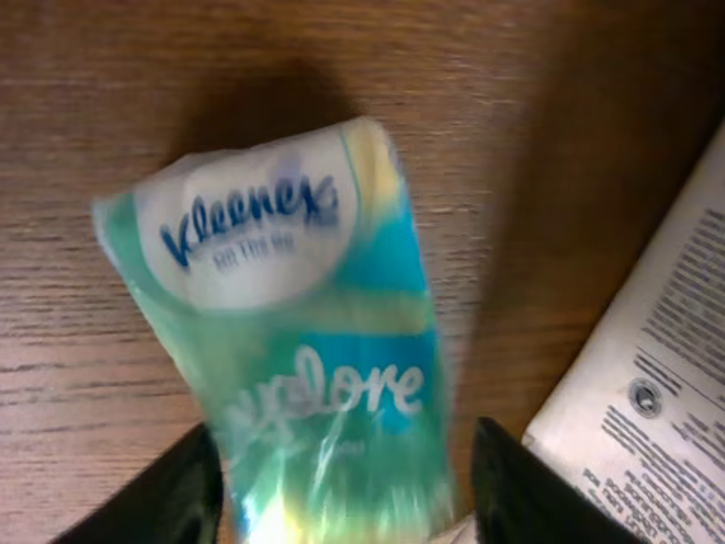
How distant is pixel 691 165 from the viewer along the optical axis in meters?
0.118

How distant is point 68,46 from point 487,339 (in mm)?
116

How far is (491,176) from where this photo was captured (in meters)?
0.113

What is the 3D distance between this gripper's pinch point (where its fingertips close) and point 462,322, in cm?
5.0

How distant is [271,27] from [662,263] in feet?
0.340

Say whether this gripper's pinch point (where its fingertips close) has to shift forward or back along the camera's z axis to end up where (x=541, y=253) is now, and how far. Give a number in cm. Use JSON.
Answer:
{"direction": "forward", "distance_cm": 2.9}

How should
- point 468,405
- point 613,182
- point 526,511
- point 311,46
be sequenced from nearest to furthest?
point 526,511 < point 311,46 < point 613,182 < point 468,405

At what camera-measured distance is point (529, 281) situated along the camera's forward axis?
0.127 meters

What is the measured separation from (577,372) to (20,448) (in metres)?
0.156

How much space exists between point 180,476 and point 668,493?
4.19 inches

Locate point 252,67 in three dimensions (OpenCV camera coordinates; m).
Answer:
(-0.022, -0.040, 0.096)

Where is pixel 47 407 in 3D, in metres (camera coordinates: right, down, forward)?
(-0.084, 0.036, 0.127)

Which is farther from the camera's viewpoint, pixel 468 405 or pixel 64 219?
pixel 468 405

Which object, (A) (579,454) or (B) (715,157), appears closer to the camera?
(B) (715,157)

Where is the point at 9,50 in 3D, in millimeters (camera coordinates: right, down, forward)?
(-66, -42, 89)

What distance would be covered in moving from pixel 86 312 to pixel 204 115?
5.6 cm

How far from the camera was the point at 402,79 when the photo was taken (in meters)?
0.101

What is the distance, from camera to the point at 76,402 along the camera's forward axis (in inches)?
5.01

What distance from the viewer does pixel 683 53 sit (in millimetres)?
105

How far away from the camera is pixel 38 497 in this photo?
0.463ft

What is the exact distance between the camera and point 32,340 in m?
0.117

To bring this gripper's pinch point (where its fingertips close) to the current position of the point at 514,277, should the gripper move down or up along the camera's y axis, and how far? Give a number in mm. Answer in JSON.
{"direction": "up", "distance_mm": 33}

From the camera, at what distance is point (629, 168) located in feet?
0.381

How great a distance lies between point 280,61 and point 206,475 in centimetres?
7.9

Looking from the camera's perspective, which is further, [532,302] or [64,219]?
[532,302]

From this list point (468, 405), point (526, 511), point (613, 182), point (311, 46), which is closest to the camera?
point (526, 511)

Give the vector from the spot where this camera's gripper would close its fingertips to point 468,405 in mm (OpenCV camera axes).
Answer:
(35, 5, 49)
